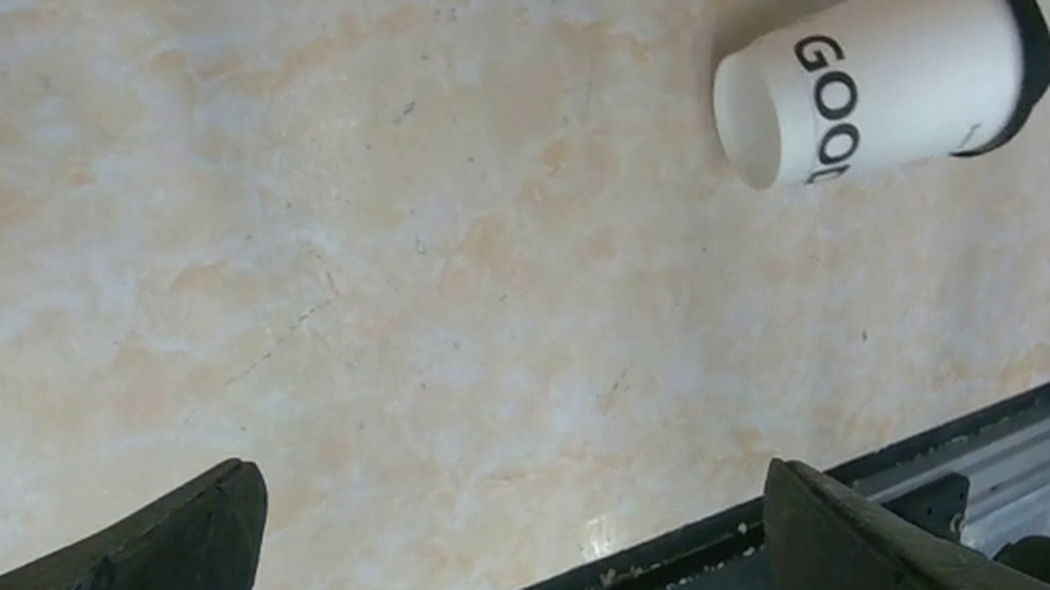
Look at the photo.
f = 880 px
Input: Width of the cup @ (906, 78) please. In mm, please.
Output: 73 mm
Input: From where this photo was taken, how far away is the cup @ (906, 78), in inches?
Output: 14.3 in
